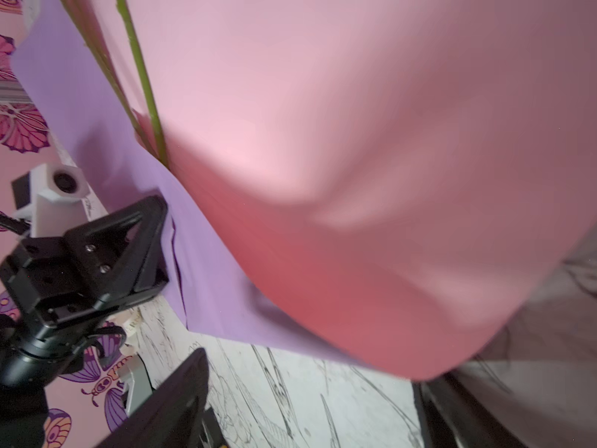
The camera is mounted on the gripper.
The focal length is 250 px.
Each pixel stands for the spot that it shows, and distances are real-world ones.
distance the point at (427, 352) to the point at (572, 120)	3 in
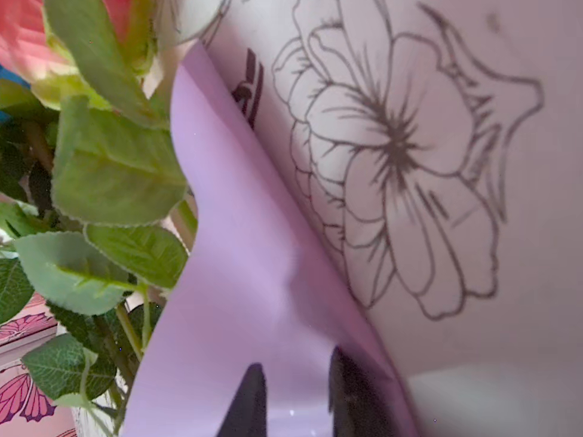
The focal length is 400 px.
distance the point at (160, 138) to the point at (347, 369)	3 in
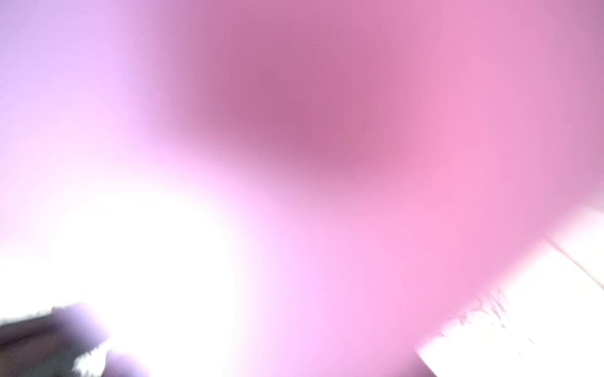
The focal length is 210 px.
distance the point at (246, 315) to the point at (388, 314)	3 in
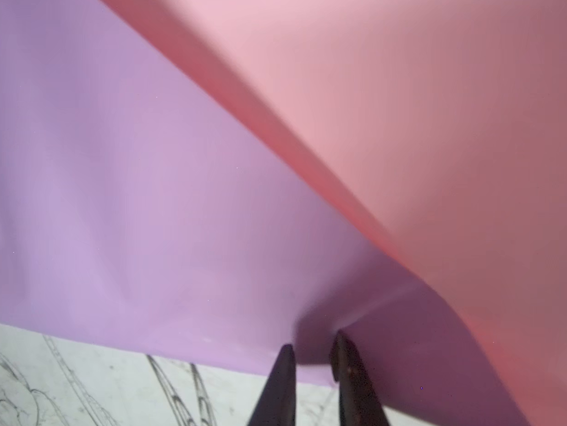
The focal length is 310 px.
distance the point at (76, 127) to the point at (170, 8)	2 in
